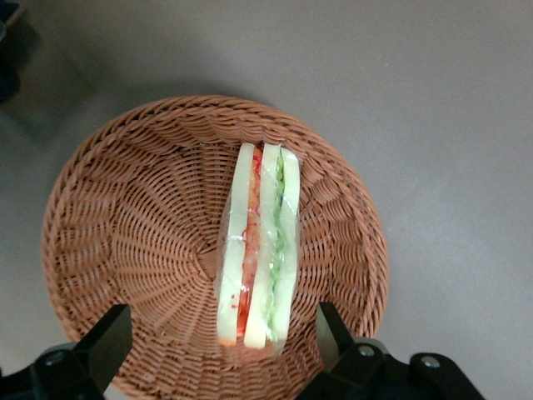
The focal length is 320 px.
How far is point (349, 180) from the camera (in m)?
0.241
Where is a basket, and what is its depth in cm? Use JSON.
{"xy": [132, 225], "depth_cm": 30.5}
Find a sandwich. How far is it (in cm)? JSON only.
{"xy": [258, 251], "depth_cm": 20.5}
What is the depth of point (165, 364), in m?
0.321
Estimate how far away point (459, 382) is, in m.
0.091
